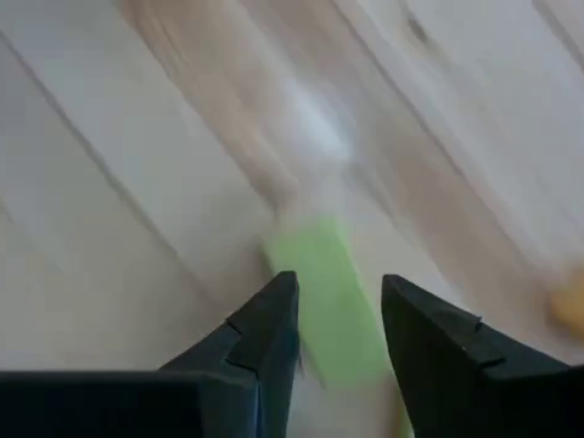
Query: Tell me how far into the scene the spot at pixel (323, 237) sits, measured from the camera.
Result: 15 cm
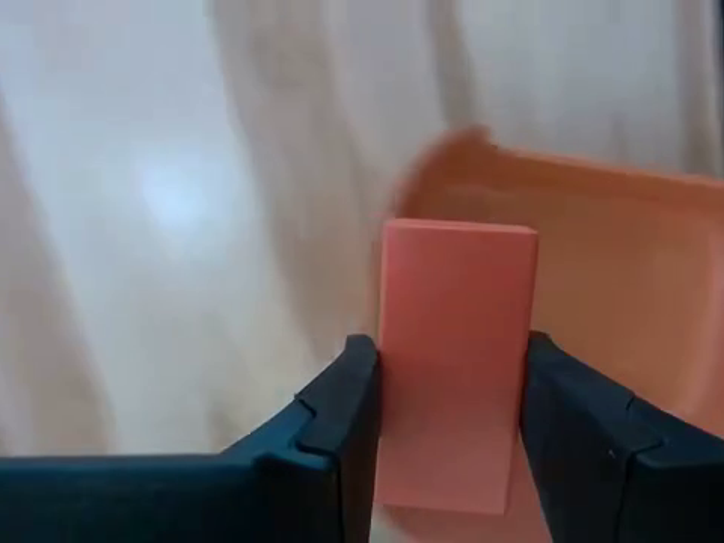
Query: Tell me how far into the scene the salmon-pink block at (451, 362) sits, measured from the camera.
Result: 9 cm
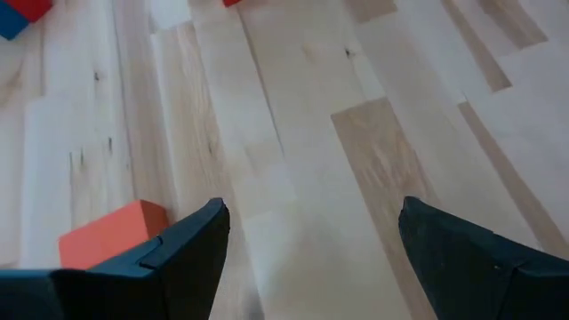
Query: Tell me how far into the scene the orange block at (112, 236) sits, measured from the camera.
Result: 18 cm
